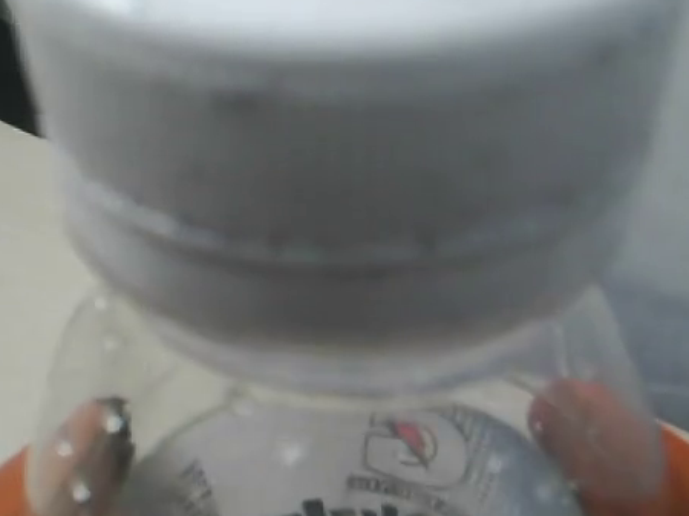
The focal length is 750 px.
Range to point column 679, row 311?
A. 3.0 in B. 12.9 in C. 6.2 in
B
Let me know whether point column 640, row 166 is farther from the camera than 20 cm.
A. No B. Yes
B
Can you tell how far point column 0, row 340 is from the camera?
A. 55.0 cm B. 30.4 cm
B
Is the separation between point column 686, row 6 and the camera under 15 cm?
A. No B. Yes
A
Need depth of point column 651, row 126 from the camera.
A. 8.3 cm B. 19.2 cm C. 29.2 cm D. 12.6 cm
C
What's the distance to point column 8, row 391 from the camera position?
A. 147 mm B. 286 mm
B
